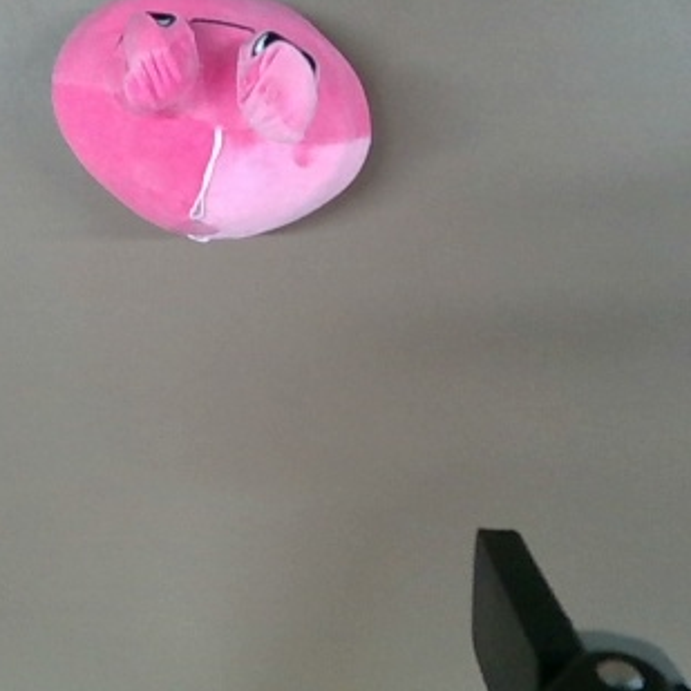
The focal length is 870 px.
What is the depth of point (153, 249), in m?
0.612
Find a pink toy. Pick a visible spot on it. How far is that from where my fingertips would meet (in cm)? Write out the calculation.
Where the fingertips would meet: pixel (218, 581), depth ~ 16.4 cm
Pink toy: pixel (209, 108), depth ~ 44.7 cm
Forward = object depth - fingertip depth = 44.7 - 16.4 = 28.3 cm
Right of the fingertips ~ -2.3 cm
Down from the fingertips ~ -13.7 cm
Total distance = sqrt(forward**2 + right**2 + down**2) = sqrt(28.3**2 + (-2.3)**2 + (-13.7)**2) = 31.5 cm
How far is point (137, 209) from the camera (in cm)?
51.0
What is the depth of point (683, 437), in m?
0.622
